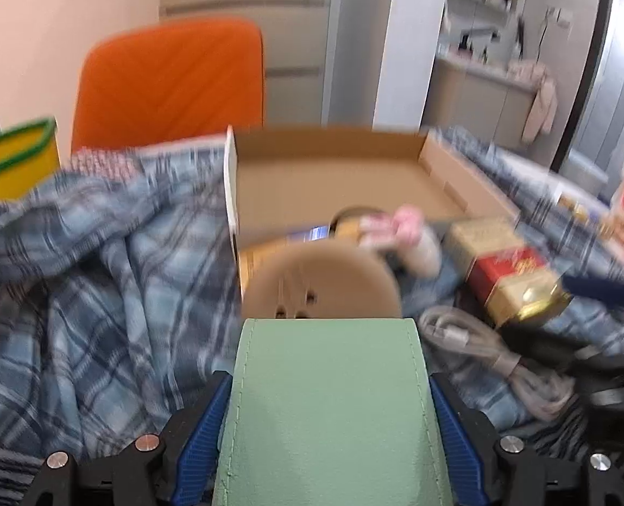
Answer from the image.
[INFO] the point at x=422, y=230/the point at x=315, y=92 farther from lens: The point at x=315, y=92.
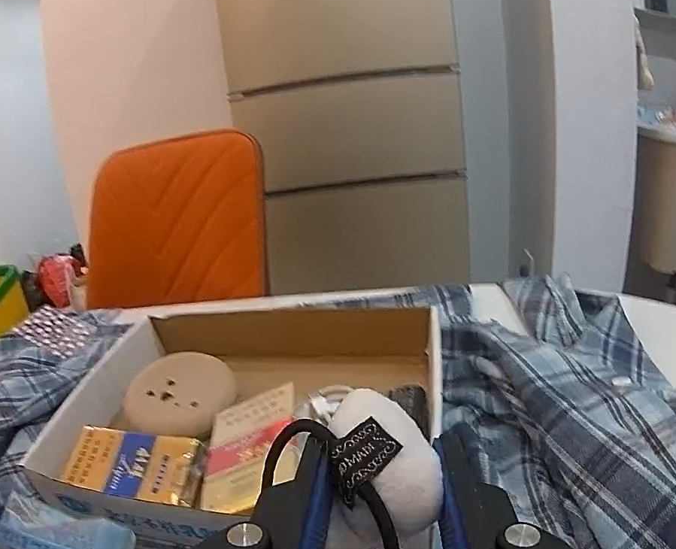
[INFO] the point at x=64, y=161/the point at x=632, y=412 farther from lens: The point at x=64, y=161.
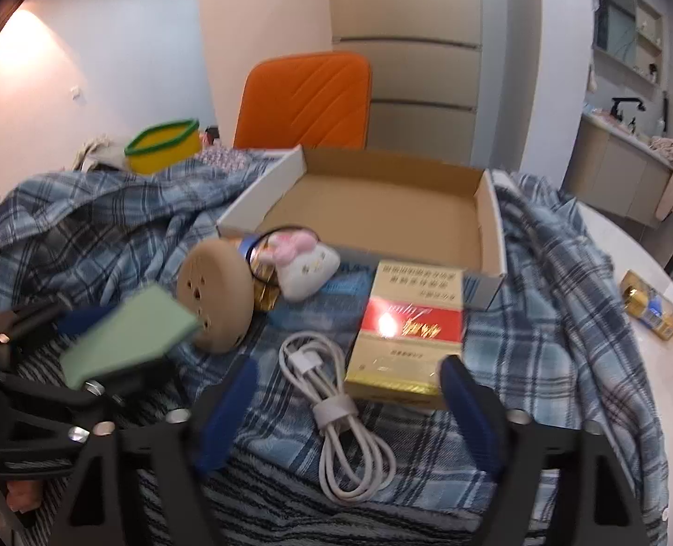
[INFO] the point at x=147, y=215/the point at x=237, y=58 farther from lens: The point at x=237, y=58.
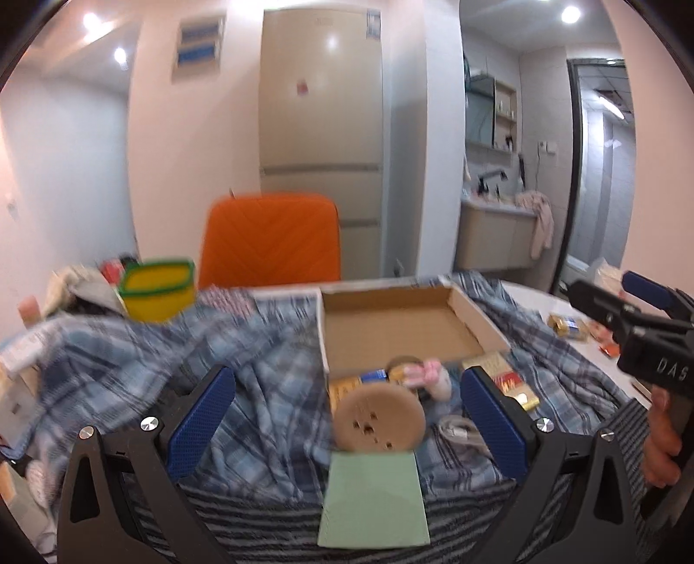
[INFO] the point at x=558, y=365/the point at x=465, y=442 farther from lens: The point at x=558, y=365.
